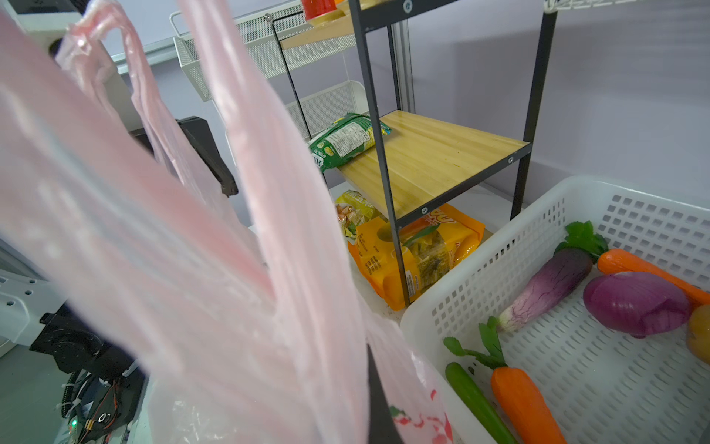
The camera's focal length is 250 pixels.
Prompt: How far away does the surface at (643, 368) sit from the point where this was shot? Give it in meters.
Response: roughly 0.252 m

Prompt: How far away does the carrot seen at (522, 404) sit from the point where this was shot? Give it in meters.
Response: roughly 0.231 m

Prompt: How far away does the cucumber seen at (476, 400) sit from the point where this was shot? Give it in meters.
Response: roughly 0.246 m

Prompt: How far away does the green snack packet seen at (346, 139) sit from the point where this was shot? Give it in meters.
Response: roughly 0.395 m

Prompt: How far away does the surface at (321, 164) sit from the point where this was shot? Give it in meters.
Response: roughly 0.377 m

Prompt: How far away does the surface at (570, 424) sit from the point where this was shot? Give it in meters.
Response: roughly 0.237 m

